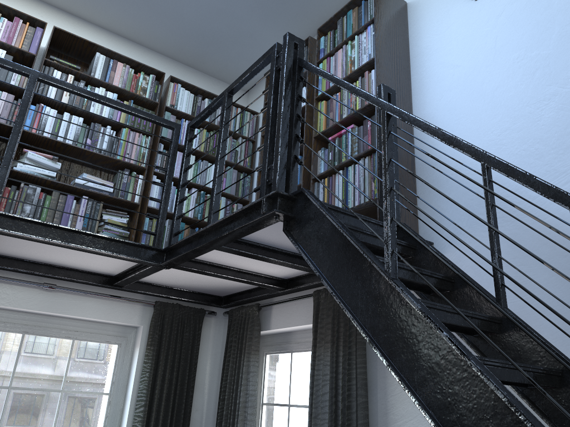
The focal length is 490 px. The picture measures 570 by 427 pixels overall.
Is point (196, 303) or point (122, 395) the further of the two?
point (196, 303)

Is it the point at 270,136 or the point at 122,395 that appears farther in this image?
the point at 122,395

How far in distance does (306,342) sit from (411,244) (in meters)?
1.39

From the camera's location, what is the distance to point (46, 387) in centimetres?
324

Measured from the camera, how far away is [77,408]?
3.31m

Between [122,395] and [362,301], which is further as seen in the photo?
[122,395]

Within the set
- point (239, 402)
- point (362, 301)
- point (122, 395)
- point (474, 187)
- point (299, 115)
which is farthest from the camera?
point (122, 395)

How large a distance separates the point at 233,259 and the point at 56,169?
56.5 inches

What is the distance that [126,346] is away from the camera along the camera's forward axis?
3.58 meters

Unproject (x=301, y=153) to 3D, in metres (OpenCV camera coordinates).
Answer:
(0.11, -0.27, 3.27)

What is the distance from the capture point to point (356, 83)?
291 cm

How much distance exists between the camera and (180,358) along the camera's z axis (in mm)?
3561

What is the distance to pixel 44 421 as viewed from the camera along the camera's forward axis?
3176mm

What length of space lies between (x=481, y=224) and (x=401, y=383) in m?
1.17

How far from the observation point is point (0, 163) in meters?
3.09

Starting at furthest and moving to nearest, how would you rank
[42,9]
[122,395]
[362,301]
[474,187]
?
1. [42,9]
2. [122,395]
3. [474,187]
4. [362,301]

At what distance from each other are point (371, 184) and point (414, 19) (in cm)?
120

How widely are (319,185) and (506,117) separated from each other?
109cm

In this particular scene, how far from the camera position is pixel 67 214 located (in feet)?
10.6

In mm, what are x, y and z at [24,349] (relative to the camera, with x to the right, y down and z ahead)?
(-1707, 1024, 3229)

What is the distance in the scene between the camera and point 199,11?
12.7 ft

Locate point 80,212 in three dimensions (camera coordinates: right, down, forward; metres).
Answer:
(-1.36, 0.12, 3.29)

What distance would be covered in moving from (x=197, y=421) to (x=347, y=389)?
1.63m
